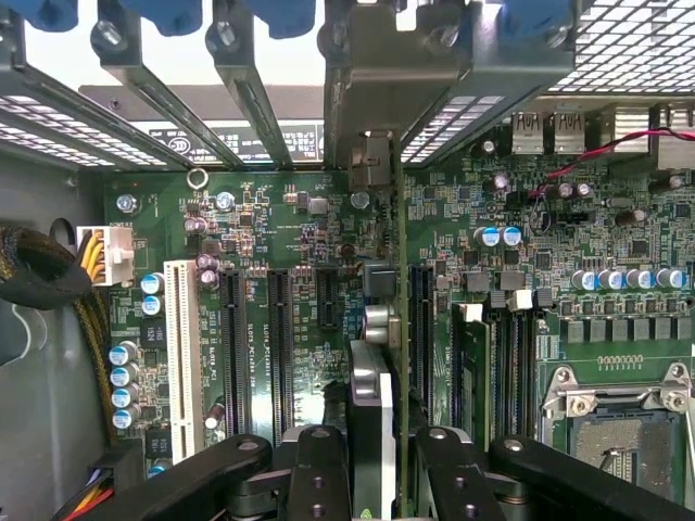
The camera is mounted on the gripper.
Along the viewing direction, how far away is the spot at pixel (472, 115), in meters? 0.109 meters, roughly.
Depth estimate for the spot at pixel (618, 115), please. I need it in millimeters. It's roughly 163 millimeters from the lens.
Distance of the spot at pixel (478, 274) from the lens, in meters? I'd say 0.188 meters.
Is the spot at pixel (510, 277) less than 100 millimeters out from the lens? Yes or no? no
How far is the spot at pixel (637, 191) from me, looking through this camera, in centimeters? The spot at pixel (637, 191) sits about 19.4 centimeters away.
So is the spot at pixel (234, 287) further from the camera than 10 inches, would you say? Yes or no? no
